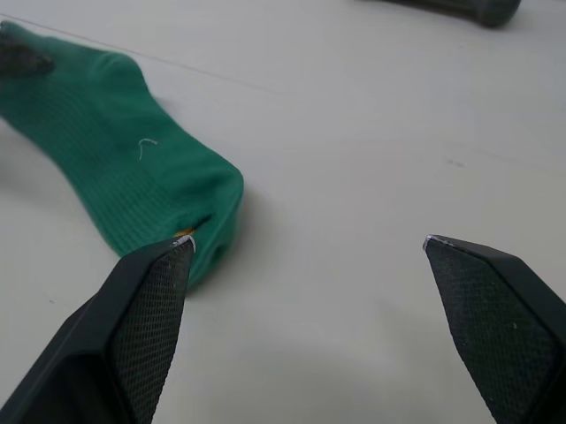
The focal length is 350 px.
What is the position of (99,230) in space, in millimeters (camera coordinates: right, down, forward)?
(-105, 12, 198)

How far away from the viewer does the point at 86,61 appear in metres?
0.25

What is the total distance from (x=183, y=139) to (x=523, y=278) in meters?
0.21

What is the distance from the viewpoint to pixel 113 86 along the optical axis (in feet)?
0.80

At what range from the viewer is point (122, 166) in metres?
0.22

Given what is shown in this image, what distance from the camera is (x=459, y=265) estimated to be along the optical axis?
0.283 ft

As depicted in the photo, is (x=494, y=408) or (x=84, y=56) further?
(x=84, y=56)

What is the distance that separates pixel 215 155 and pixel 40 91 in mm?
133

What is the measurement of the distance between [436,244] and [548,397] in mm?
46

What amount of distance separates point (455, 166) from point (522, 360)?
21.2 cm

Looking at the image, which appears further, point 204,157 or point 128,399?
point 204,157

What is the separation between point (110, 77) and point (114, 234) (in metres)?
0.13

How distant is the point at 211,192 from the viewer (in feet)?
0.66

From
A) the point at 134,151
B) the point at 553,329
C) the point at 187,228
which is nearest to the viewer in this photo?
the point at 553,329

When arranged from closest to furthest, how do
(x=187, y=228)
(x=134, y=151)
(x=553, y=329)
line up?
(x=553, y=329), (x=187, y=228), (x=134, y=151)

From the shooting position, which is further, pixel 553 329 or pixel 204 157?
pixel 204 157

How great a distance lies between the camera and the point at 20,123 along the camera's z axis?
0.23m

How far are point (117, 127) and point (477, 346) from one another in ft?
0.76

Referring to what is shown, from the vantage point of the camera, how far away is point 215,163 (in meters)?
0.21

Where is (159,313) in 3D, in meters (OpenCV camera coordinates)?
(-0.027, 0.023, 0.075)

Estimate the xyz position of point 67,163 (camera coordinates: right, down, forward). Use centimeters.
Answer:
(-14.1, -3.0, 22.5)

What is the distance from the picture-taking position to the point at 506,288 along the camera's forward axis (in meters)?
0.07

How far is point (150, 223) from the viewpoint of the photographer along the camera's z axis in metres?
0.17
